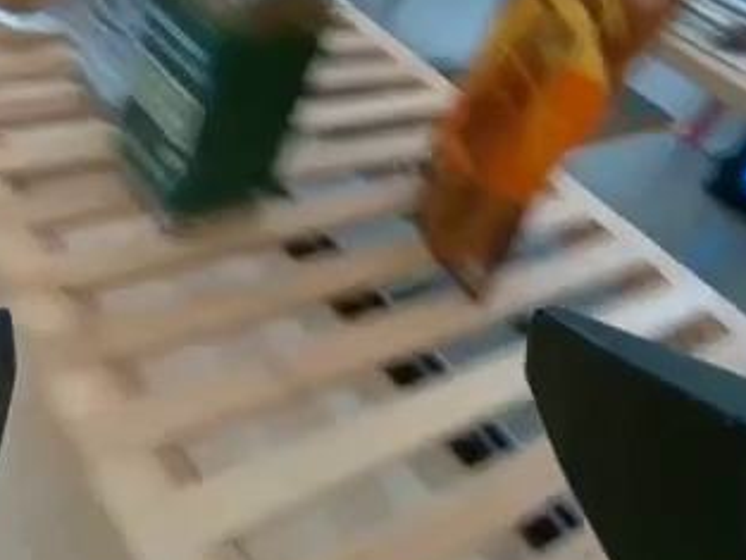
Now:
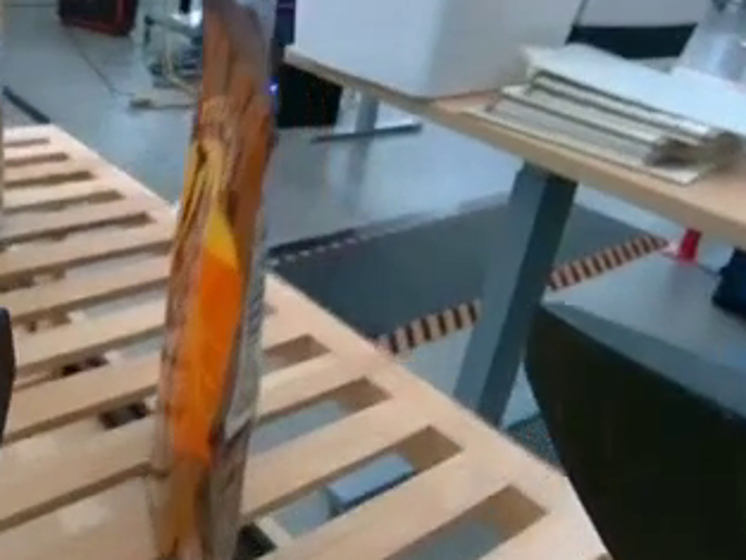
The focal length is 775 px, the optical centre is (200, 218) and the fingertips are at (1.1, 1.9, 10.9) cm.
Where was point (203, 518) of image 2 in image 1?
[501, 243]
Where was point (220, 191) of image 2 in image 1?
[595, 35]
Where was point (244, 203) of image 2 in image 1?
[626, 50]
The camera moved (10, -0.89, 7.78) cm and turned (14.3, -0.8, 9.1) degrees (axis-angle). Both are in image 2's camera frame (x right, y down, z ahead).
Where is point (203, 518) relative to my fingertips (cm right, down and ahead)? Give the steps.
Match in image 1: (501, 243)
Lens distortion: small
Corrected for the turn = (501, 243) rotated by (-14.3, 0.8, -9.1) degrees = (539, 390)
Disparity in x = 539 − 203 = 336 px
Pixels from centre = 539 − 200 = 339 px
Depth = (focal length × move right − pixels from centre × move ahead) ÷ disparity = (775 × 10 − 339 × 7.78) ÷ 336 = (7750 − 2637.42) ÷ 336 = 5112.58 ÷ 336 = 15.2 cm
Right of the camera = (x − centre x) × depth ÷ focal length = (203 − 200) × 15.2 ÷ 775 = 0.1 cm
Down from the camera = (y − centre y) × depth ÷ focal length = (518 − 218) × 15.2 ÷ 775 = 5.9 cm
From the fingertips = (right, down, depth) − fingertips = (0.1, 5.9, 15.2) − (1.1, 1.9, 10.9) = (-1.0, 4.0, 4.3) cm
Between the fingers? no
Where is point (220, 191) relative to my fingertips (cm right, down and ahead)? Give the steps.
Match in image 1: (595, 35)
Lens distortion: small
Corrected for the turn = (595, 35) rotated by (-14.3, 0.8, -9.1) degrees = (576, 172)
Disparity in x = 576 − 220 = 356 px
Pixels from centre = 576 − 200 = 376 px
Depth = (focal length × move right − pixels from centre × move ahead) ÷ disparity = (775 × 10 − 376 × 7.78) ÷ 356 = (7750 − 2925.28) ÷ 356 = 4824.72 ÷ 356 = 13.6 cm
Right of the camera = (x − centre x) × depth ÷ focal length = (220 − 200) × 13.6 ÷ 775 = 0.4 cm
Down from the camera = (y − centre y) × depth ÷ focal length = (191 − 218) × 13.6 ÷ 775 = -0.5 cm
From the fingertips = (right, down, depth) − fingertips = (0.4, -0.5, 13.6) − (1.1, 1.9, 10.9) = (-0.7, -2.4, 2.7) cm
Between the fingers? no
